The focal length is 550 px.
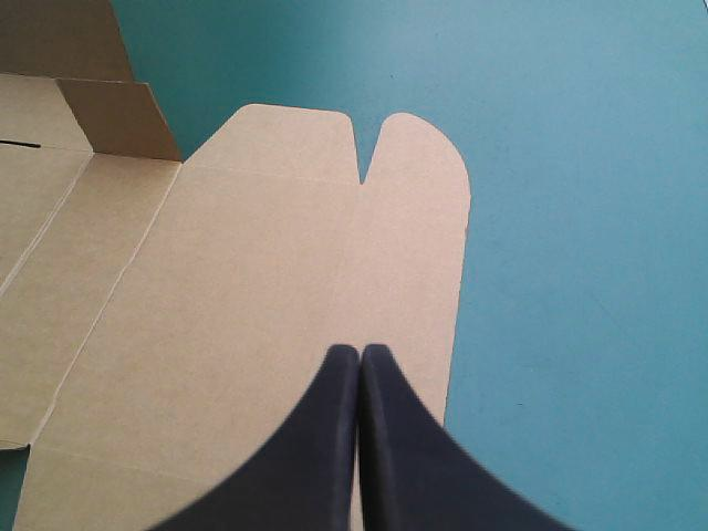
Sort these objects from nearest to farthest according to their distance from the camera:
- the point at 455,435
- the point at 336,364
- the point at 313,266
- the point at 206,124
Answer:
1. the point at 336,364
2. the point at 455,435
3. the point at 313,266
4. the point at 206,124

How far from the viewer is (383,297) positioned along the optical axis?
0.441m

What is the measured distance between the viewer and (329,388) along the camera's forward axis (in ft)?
0.316

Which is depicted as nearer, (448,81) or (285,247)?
(285,247)

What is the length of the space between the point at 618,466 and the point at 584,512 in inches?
1.54

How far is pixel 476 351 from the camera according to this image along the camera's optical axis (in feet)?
1.343

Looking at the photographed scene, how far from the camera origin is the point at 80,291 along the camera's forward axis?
0.466m

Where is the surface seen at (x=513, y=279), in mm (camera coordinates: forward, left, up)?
(443, -130, -32)

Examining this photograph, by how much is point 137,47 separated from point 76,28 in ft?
0.247

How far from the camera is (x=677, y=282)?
0.432 metres

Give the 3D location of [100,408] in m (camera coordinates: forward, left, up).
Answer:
(0.405, 0.185, -0.124)

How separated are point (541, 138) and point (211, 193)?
0.320 m

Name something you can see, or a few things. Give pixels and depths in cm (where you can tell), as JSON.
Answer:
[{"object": "point", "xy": [360, 347]}, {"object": "lid", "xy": [245, 253], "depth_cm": 47.5}]

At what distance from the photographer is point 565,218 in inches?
18.68

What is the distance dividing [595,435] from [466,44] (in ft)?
1.423

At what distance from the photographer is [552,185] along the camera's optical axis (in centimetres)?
49.6

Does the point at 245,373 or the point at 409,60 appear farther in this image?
the point at 409,60

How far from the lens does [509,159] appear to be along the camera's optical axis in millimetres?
517
